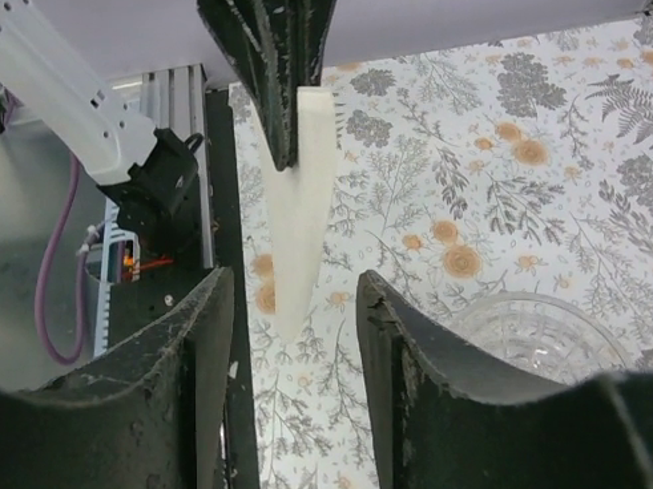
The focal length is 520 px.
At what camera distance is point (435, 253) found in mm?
570

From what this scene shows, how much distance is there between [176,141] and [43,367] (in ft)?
0.88

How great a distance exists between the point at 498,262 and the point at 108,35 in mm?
596

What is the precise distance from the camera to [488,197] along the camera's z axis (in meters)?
0.60

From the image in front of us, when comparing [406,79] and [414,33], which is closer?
[406,79]

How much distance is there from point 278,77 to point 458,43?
2.444 ft

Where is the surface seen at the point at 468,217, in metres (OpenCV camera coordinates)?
(0.159, -0.031, 0.592)

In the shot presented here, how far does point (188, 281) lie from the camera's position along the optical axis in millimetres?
557

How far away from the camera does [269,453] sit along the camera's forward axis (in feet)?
1.54

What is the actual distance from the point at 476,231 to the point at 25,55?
0.46 m

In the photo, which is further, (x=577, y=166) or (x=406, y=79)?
(x=406, y=79)

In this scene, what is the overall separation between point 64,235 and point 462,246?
462mm

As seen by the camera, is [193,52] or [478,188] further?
[193,52]

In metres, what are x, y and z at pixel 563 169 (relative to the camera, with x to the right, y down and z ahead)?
(0.278, -0.089, 0.620)

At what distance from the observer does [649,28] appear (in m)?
0.75

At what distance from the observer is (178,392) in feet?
0.27

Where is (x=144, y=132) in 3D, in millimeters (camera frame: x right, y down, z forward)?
(-168, -104, 468)

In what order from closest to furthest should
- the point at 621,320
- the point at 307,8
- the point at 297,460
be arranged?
the point at 307,8 → the point at 297,460 → the point at 621,320

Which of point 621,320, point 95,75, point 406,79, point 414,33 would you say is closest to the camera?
point 95,75

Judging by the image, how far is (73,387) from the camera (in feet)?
0.23

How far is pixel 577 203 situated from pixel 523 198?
59mm

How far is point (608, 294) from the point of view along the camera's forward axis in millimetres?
533

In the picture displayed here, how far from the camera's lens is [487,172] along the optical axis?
0.62 meters
